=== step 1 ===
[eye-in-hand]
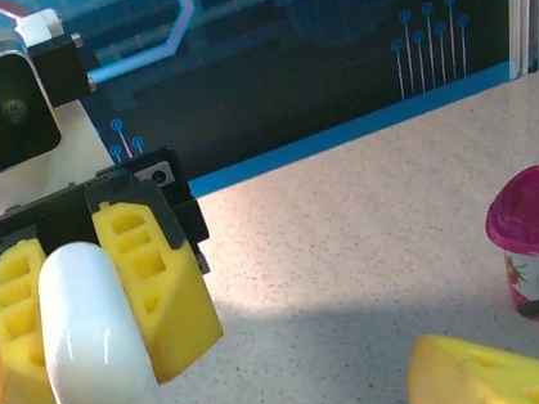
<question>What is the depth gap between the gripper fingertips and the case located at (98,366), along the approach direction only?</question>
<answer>13 mm.</answer>
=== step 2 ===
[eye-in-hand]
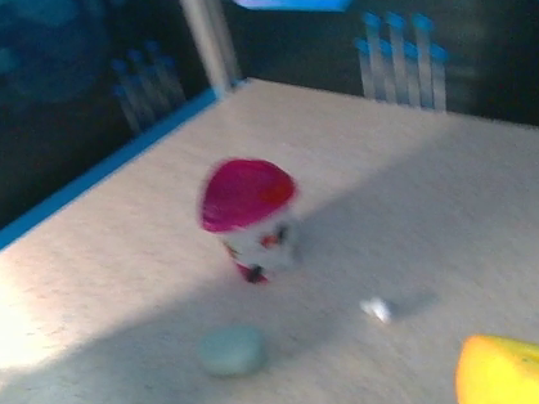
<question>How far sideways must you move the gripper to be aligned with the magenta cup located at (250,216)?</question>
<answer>46 mm to the right.</answer>
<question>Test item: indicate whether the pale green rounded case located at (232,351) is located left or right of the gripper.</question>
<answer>Right.</answer>
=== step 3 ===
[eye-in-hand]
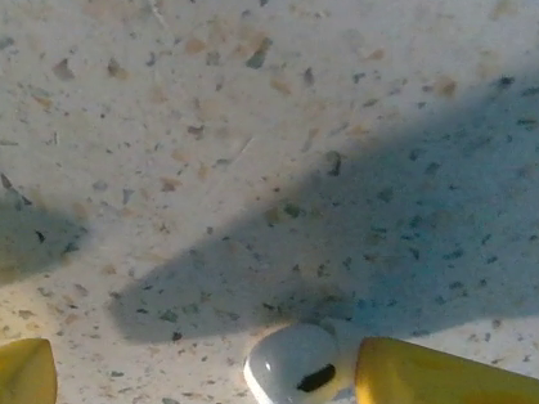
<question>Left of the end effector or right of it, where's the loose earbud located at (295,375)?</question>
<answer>Right.</answer>
